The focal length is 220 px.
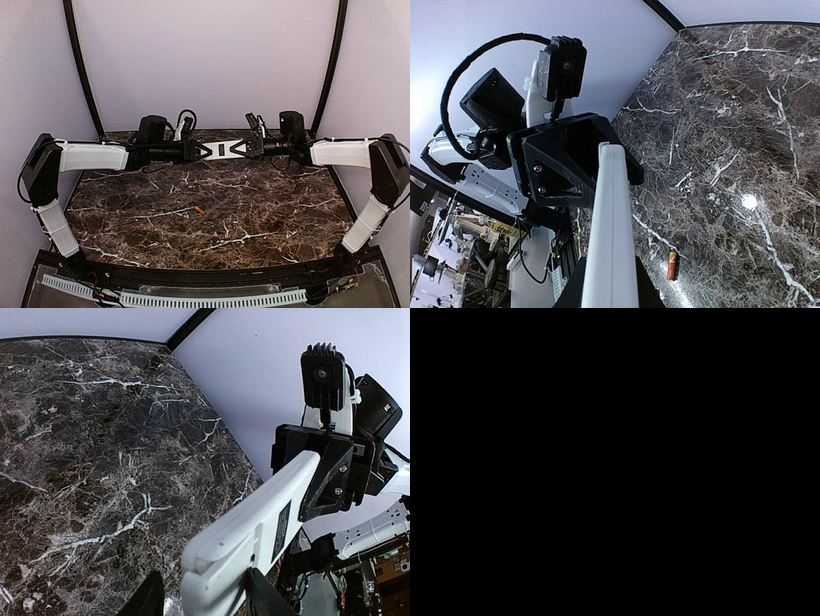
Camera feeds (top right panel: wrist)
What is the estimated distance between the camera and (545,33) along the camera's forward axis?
605mm

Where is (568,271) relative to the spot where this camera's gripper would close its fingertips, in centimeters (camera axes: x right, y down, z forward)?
(-10.4, 24.7, 40.7)

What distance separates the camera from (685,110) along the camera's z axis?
0.448 meters

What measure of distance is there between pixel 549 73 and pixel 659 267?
310 millimetres

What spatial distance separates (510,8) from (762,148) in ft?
2.458

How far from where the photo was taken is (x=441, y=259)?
2.519 m

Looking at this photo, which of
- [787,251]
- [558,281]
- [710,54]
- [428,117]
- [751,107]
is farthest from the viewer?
[428,117]

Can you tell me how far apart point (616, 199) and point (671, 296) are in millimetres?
265

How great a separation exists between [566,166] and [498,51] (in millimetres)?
633

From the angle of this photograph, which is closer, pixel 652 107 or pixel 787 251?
pixel 787 251

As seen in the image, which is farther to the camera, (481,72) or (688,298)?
(481,72)

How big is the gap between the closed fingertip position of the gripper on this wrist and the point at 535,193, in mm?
114

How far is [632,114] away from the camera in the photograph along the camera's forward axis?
25.31 inches

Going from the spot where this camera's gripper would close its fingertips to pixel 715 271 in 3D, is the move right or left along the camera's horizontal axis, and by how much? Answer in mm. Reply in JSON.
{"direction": "right", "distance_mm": 138}

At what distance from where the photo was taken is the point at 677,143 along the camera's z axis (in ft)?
1.377

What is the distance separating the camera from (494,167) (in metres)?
0.308

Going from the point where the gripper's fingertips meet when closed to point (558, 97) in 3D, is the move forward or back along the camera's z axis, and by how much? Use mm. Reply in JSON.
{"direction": "forward", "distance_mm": 91}

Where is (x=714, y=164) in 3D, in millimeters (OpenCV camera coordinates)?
(169, 15, 323)

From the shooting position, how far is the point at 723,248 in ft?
0.800

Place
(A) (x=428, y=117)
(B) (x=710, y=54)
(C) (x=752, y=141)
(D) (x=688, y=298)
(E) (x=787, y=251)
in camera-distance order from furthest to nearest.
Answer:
(A) (x=428, y=117), (B) (x=710, y=54), (C) (x=752, y=141), (D) (x=688, y=298), (E) (x=787, y=251)

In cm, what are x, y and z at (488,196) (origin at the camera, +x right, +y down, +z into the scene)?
(-31.3, 10.9, 50.8)

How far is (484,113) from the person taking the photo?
221mm

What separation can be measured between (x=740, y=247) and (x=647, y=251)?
165mm

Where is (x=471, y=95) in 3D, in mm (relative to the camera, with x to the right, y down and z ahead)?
(-152, -65, 204)

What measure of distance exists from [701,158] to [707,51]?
30.2 centimetres

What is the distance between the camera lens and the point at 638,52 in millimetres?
702

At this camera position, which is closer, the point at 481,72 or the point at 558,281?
the point at 558,281
